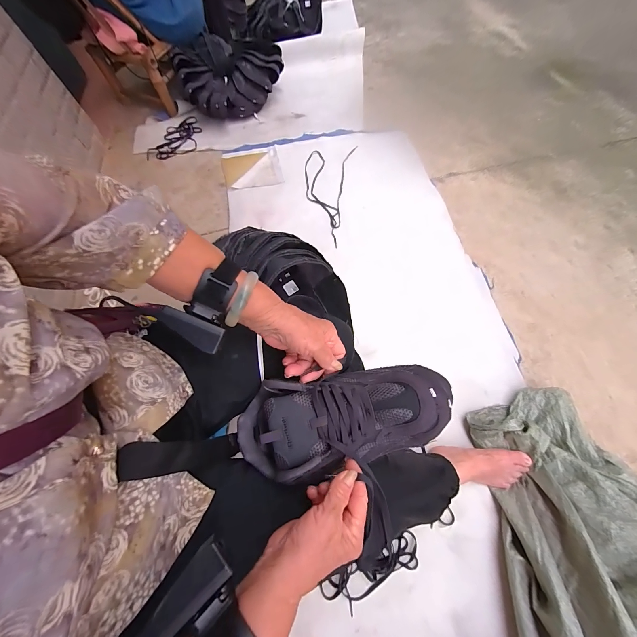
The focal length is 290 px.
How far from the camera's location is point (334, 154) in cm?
114.1

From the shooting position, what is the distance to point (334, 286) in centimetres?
59.7

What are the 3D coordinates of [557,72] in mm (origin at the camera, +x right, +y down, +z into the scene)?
(1090, -1123, 1314)

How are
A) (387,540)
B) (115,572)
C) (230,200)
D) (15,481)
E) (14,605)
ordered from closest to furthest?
(14,605)
(15,481)
(115,572)
(387,540)
(230,200)

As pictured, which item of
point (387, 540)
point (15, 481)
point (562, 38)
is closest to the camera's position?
point (15, 481)

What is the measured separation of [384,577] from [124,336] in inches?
26.33

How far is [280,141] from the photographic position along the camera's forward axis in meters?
1.195

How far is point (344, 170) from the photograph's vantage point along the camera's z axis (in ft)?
3.620

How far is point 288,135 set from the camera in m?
1.267

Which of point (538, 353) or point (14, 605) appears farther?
point (538, 353)

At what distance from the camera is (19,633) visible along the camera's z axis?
137 mm

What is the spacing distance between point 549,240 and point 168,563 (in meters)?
1.206

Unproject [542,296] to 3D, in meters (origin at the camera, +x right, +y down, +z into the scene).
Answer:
(0.650, -0.065, 0.837)

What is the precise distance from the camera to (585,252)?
0.907 meters

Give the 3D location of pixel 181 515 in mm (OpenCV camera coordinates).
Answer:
(-142, 203, 297)

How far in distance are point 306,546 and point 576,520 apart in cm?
59.7

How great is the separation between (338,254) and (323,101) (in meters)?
0.834

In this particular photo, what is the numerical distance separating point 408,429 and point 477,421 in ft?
1.437

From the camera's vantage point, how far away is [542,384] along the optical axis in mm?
734

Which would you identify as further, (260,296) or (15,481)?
(260,296)

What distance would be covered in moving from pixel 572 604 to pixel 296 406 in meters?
0.617

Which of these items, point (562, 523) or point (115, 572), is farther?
point (562, 523)

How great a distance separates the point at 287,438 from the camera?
1.101 feet
